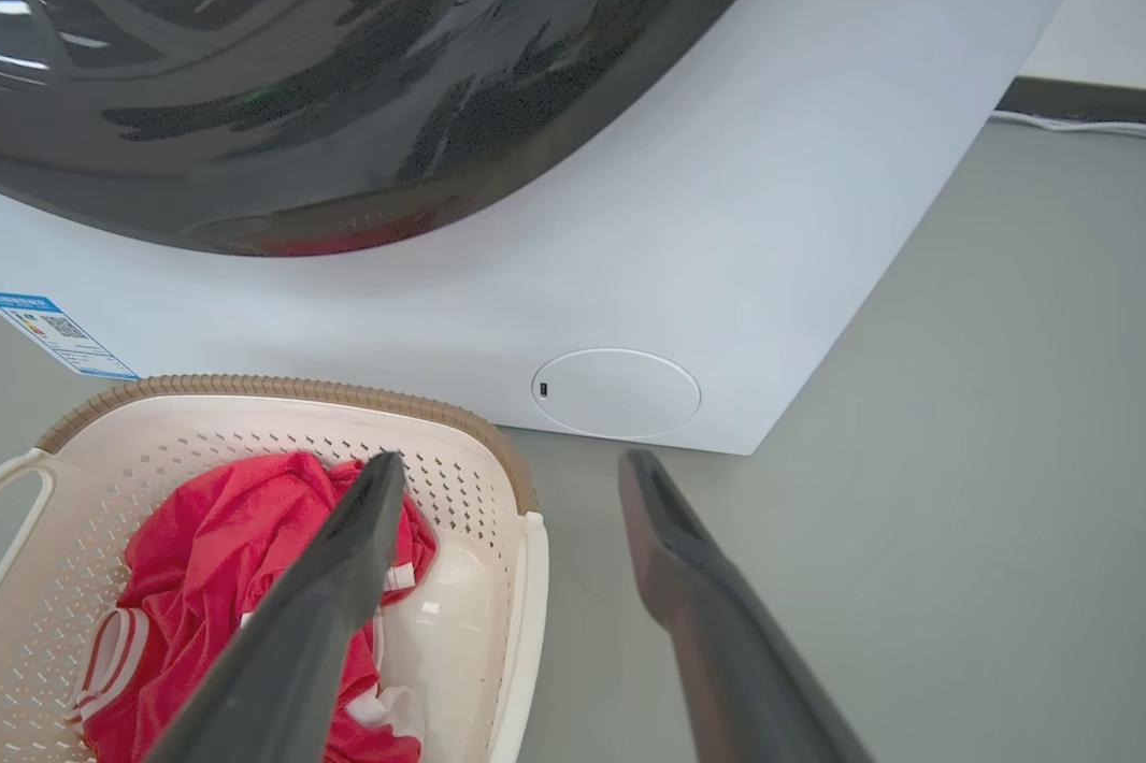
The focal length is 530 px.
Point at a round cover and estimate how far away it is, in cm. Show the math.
Pixel: (615, 392)
Endpoints: (532, 386), (700, 400)
Size in pixels = √((700 − 532)² + (400 − 386)²) = 169 px
Real size ≈ 10.6 cm
Depth = focal length × real size / size in pixels = 530 × 10.6 / 169 = 33.2 cm
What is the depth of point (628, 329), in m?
0.28
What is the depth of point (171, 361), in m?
0.41
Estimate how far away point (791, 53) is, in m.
0.16
